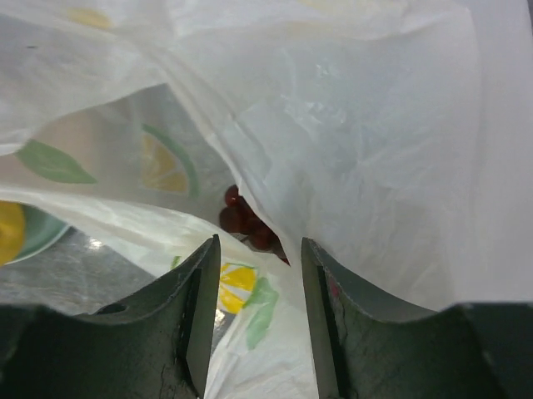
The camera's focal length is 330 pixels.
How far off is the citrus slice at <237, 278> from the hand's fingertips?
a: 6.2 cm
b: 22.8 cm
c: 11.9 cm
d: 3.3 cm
a: 6.2 cm
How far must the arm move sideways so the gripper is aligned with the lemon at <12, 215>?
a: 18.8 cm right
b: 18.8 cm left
b: 18.8 cm left
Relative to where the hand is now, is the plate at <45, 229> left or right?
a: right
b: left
b: left
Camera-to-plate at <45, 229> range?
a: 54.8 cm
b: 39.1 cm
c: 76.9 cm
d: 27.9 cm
d: 27.9 cm
